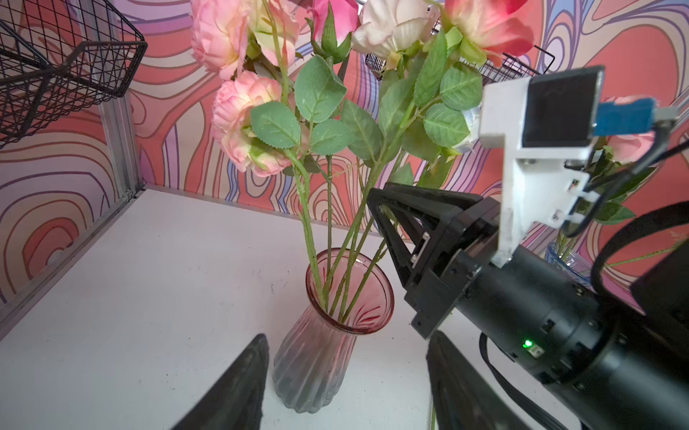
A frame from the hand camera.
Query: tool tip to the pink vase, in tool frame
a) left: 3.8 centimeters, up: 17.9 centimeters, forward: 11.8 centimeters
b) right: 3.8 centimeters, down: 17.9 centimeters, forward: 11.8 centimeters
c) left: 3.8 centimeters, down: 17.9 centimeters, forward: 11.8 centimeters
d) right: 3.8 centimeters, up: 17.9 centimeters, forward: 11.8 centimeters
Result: c
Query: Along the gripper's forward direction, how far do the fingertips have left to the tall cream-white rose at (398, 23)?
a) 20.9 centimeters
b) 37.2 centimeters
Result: a
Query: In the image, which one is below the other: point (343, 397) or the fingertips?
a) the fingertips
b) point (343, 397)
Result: b
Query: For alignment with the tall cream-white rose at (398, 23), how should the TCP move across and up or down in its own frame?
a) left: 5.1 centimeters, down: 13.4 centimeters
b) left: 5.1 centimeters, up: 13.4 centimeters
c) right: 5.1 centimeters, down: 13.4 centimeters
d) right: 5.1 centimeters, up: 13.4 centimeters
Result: d
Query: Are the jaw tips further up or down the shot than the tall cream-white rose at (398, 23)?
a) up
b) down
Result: b
